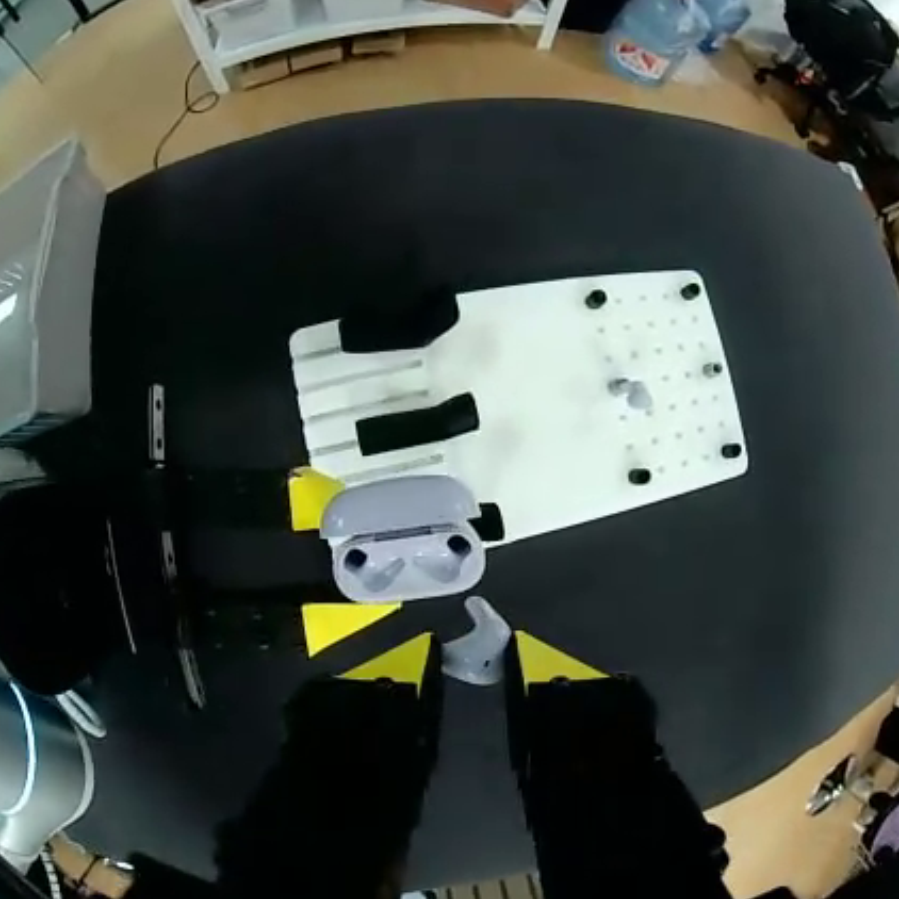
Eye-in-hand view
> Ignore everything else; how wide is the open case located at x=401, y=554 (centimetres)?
4.7 centimetres
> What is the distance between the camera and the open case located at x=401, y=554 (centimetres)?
14.0 centimetres
